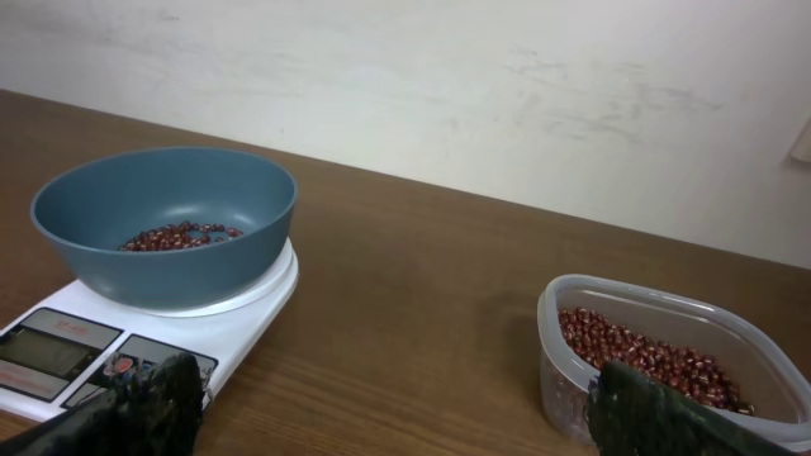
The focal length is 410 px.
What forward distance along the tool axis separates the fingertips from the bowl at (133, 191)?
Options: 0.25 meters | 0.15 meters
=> 0.25 meters
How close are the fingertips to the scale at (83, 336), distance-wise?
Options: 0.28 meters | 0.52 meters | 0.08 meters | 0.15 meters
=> 0.28 meters
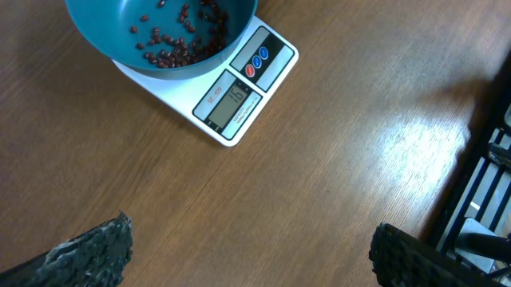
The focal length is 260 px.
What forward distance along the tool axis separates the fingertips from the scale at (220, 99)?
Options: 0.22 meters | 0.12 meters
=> 0.22 meters
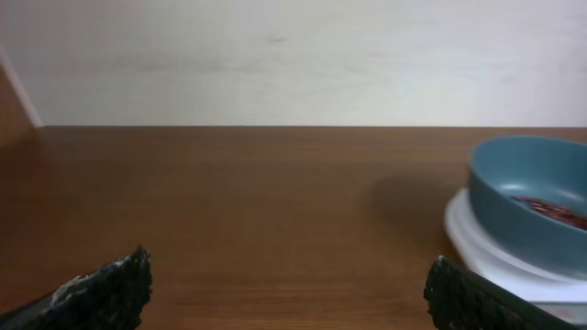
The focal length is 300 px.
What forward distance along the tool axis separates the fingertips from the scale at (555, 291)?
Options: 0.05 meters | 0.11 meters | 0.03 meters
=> 0.11 meters
